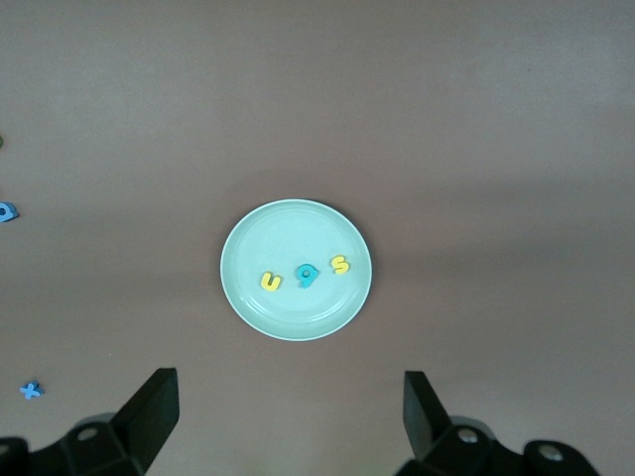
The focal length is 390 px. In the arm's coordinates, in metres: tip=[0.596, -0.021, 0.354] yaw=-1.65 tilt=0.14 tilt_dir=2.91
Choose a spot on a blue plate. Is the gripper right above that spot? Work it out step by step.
Blue plate: pixel (296, 270)
Where the gripper would land: (314, 218)
Error right in the image ≈ -0.026 m
Error up in the image ≈ -0.073 m
Image right, in the arm's axes = (cos(yaw), sin(yaw)) = (cos(-1.65), sin(-1.65)) = (-0.079, -0.997)
Image up, in the arm's axes = (-sin(yaw), cos(yaw)) = (0.997, -0.079)
Move = error right × image right + error up × image up = -0.026 × (-0.079, -0.997) + (-0.073) × (0.997, -0.079) = (-0.071, 0.032) m
New position = tip + move = (0.596, -0.021) + (-0.071, 0.032) = (0.525, 0.011) m
Distance to move = √((-0.071)² + 0.032²) = 0.078 m
Lined up (within 0.02 m)? 0.078 ≥ 0.02, so no
